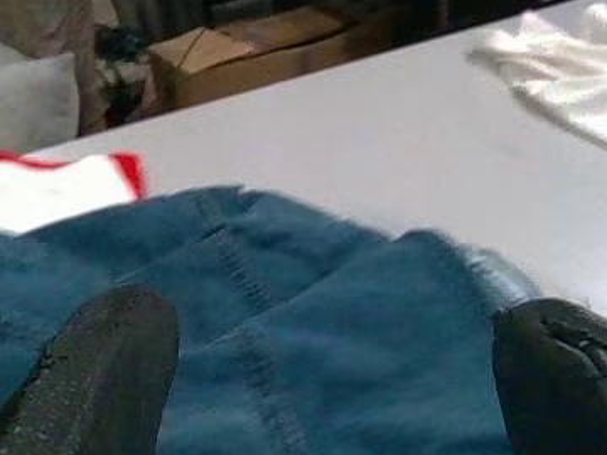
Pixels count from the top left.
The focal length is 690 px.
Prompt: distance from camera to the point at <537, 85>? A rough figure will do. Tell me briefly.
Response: Depth: 23 inches.

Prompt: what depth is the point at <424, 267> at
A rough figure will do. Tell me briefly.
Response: Somewhere near 13 inches.

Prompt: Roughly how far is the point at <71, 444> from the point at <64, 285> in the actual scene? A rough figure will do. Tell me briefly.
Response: roughly 9 inches

